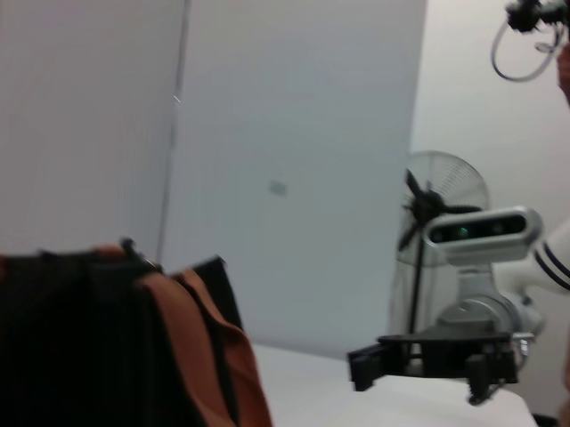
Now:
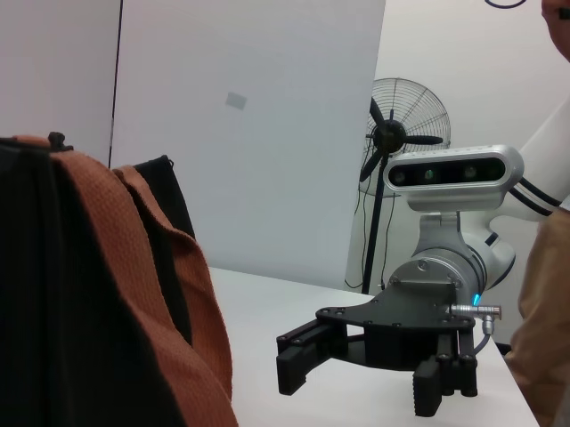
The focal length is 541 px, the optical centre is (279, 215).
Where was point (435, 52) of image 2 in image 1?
[469, 126]
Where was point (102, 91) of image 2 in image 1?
[157, 183]
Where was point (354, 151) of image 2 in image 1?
[389, 233]
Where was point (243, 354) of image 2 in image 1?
out of view
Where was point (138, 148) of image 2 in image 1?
[188, 233]
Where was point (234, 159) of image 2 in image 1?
[276, 242]
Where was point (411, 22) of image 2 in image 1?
[444, 99]
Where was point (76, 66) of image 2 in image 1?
[135, 164]
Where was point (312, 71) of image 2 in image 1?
[346, 161]
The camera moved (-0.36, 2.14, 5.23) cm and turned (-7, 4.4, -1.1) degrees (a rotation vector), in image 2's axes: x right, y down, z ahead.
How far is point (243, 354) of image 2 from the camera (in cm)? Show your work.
Match in image 1: out of view, so can't triangulate
Depth by eye ≈ 54.1 cm
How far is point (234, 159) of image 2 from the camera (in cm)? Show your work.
Match in image 1: (276, 242)
Lens distortion: small
Corrected for the turn = (276, 242) rotated by (7, -4.4, 1.1) degrees = (234, 175)
Parallax in y = 175 - 159 = 16 px
Pixels from centre = 175 - 215 = -40 px
Depth = (focal length × move down - pixels from centre × move ahead) / parallax = (541 × 2.14 - (-40) × 5.23) / 16 = (1157.74 - (-209.2)) / 16 = 1366.94 / 16 = 85.4 cm
